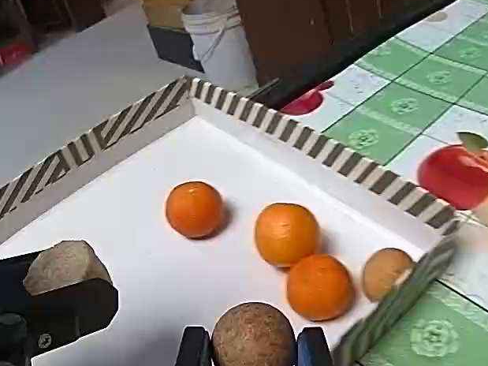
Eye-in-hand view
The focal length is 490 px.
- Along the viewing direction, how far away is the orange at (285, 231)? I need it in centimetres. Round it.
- about 23 cm
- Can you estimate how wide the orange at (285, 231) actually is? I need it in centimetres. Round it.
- about 3 cm
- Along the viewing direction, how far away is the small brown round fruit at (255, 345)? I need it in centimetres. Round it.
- about 11 cm
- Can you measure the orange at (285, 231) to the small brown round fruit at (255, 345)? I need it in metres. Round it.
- about 0.12 m
